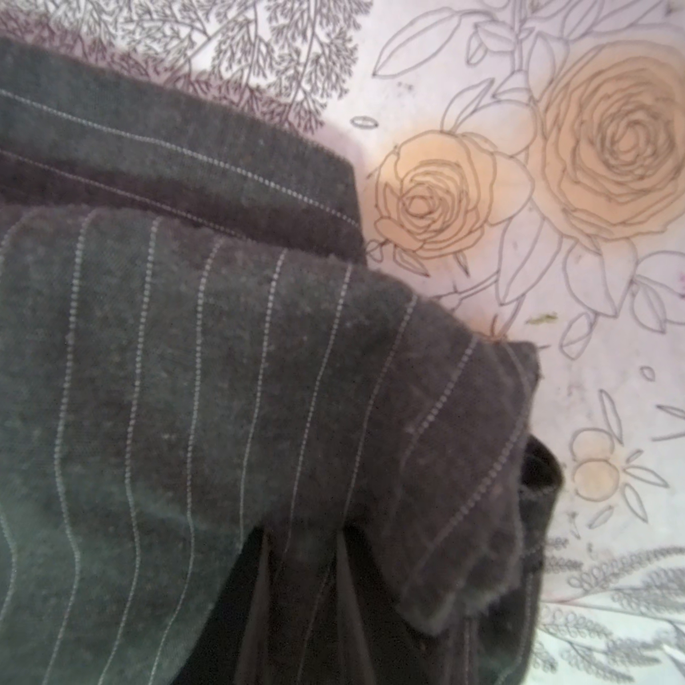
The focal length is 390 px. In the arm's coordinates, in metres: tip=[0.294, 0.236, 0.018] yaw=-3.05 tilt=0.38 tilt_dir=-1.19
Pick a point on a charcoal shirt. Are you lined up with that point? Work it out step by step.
Charcoal shirt: at (117, 386)
Where the gripper would land: (298, 553)
Offset right in the picture: about -0.034 m
Offset up in the picture: about 0.042 m
Picture right, in the arm's axes = (cos(yaw), sin(yaw)) = (cos(-3.05), sin(-3.05)) = (-0.996, -0.091)
Picture up, in the arm's axes = (-sin(yaw), cos(yaw)) = (0.091, -0.996)
Move = offset right * picture right + offset up * picture up = -0.034 * (-0.996, -0.091) + 0.042 * (0.091, -0.996) = (0.038, -0.039) m
Goal = tip + move = (0.294, 0.236) + (0.038, -0.039) = (0.332, 0.197) m
Length of the move = sqrt(0.038^2 + (-0.039)^2) = 0.054 m
Lined up (within 0.02 m)? 0.054 >= 0.02, so no
